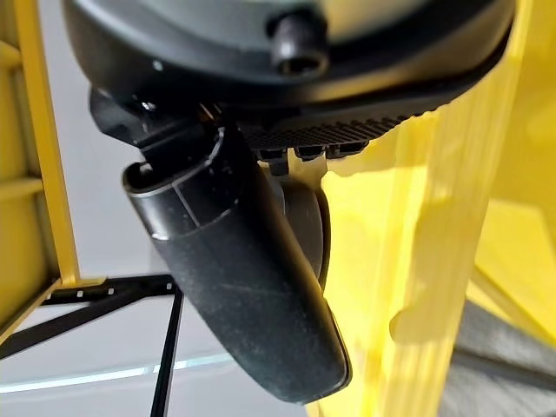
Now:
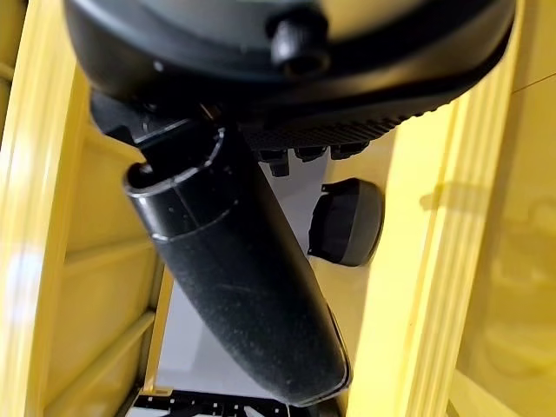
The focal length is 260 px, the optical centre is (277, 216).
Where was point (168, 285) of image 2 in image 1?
[48, 136]
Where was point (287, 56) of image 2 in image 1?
on the gripper
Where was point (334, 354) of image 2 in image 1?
on the gripper
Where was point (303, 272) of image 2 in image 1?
on the gripper
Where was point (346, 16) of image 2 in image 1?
on the gripper
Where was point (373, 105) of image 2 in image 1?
on the gripper
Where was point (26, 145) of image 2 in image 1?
out of view
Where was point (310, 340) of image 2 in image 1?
on the gripper
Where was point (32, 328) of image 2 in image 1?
out of view
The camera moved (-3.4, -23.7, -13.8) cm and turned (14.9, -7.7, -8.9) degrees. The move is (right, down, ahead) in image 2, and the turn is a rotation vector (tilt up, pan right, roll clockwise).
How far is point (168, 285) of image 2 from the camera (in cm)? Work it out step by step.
Match in image 1: (48, 136)
Lens distortion: small
With the camera's turn undone = (48, 136) rotated by (-14.9, 7.7, 8.9) degrees = (121, 183)
Disparity in y = 183 - 285 = -102 px
Pixels from centre = 183 - 216 = -33 px
Depth = (focal length * move down - pixels from centre * move ahead) / disparity = (260 * (-23.7) - (-33) * (-13.8)) / (-102) = (-6162 - 455.4) / (-102) = -6617.4 / (-102) = 64.9 cm
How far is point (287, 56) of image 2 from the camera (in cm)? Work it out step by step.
Match in image 1: it moves with the camera, so can't triangulate
Depth: about 4.5 cm
